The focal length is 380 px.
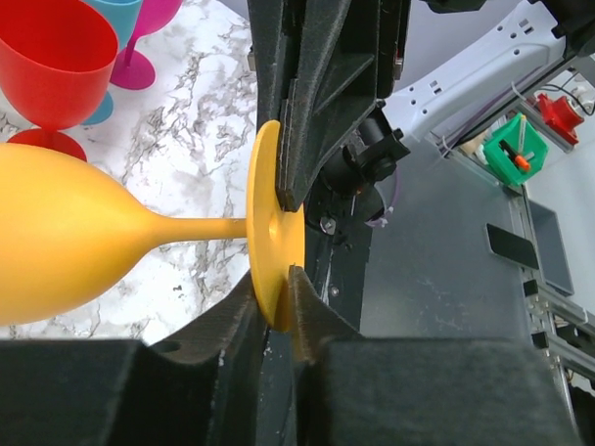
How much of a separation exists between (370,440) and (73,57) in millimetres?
392

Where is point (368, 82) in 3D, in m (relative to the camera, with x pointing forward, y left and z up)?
(0.178, -0.033, 0.065)

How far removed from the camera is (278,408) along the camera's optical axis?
0.41 m

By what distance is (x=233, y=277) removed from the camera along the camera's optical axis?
0.45 metres

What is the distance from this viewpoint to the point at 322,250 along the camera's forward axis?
535mm

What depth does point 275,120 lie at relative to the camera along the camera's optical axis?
0.14 m

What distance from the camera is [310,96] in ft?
0.46

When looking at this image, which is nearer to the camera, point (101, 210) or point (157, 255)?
point (101, 210)

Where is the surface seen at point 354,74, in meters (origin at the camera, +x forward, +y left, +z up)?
(0.164, -0.024, 0.063)

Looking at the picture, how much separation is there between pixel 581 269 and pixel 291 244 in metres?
2.63

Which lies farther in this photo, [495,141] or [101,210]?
[495,141]

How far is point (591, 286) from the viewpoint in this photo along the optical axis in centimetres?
212.0

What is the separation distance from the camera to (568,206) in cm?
242.3

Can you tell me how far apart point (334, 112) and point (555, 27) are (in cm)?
35.6

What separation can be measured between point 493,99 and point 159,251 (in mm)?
690

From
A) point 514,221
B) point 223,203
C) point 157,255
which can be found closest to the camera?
point 157,255

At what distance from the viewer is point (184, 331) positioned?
84mm

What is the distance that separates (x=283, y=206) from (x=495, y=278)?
703mm

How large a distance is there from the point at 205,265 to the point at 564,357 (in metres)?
0.67

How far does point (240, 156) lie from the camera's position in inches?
21.18

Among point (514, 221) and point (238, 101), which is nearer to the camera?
point (238, 101)

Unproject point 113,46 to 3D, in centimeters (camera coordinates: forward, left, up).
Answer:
(30.4, 14.8, 14.1)

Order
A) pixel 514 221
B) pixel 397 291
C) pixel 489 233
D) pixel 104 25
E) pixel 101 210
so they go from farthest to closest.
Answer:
1. pixel 514 221
2. pixel 489 233
3. pixel 397 291
4. pixel 104 25
5. pixel 101 210
